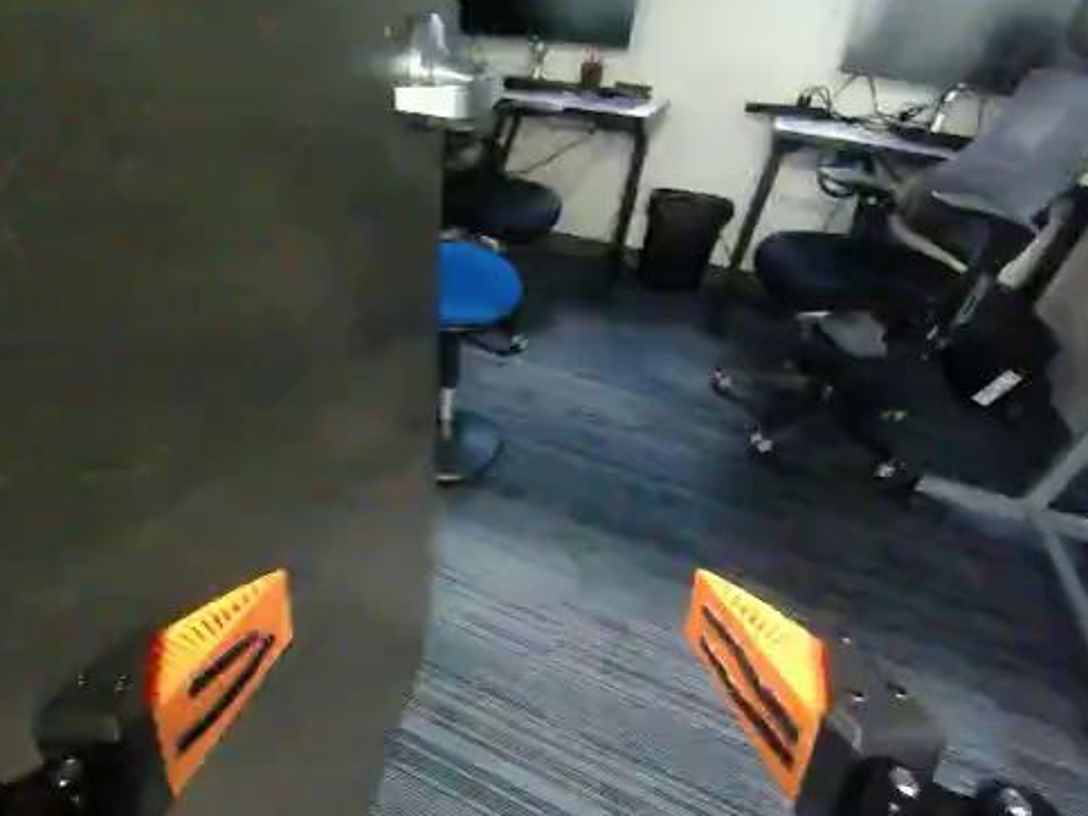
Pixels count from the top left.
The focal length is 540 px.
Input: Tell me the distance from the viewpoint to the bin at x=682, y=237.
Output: 2.48 m
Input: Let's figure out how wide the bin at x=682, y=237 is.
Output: 0.32 m
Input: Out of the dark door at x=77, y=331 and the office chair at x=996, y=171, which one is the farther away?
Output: the office chair
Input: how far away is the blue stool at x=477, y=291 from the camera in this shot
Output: 1.21 m
